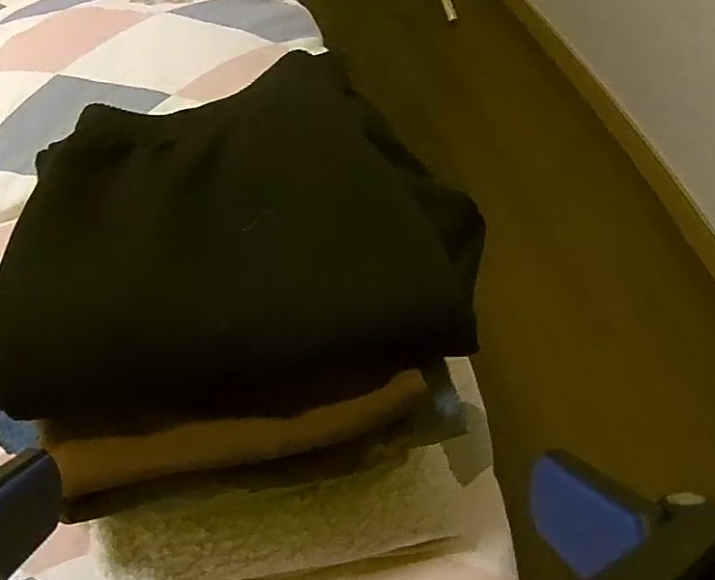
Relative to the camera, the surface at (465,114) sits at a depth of 170.9 cm.
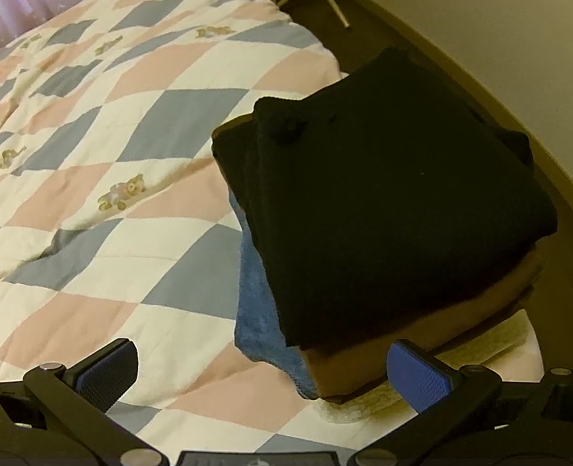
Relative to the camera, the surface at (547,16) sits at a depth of 89.7 cm.
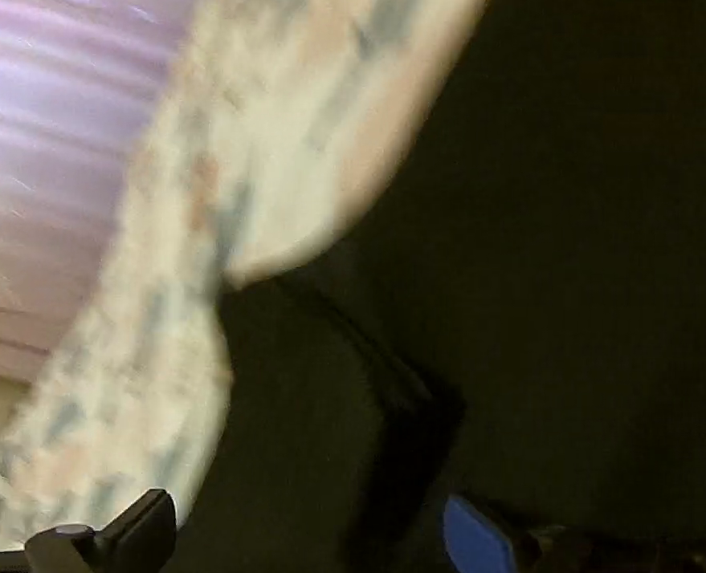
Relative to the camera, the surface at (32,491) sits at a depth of 109.8 cm.
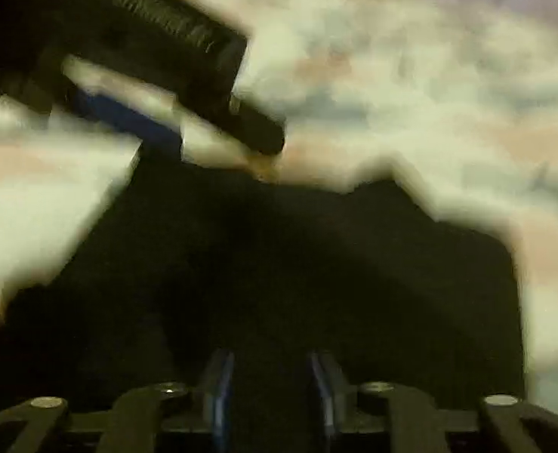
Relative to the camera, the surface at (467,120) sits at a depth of 60.5 cm.
